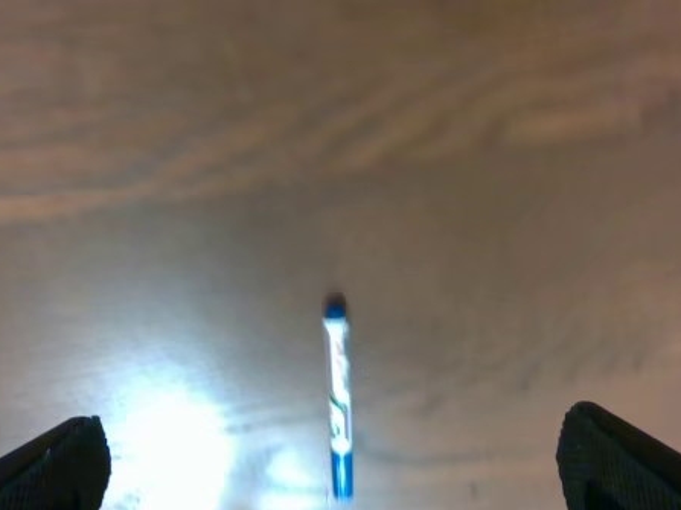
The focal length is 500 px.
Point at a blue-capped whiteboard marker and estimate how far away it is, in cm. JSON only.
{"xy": [337, 318], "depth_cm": 32.3}
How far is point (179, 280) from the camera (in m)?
0.322
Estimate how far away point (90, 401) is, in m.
0.332
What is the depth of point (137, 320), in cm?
32.5
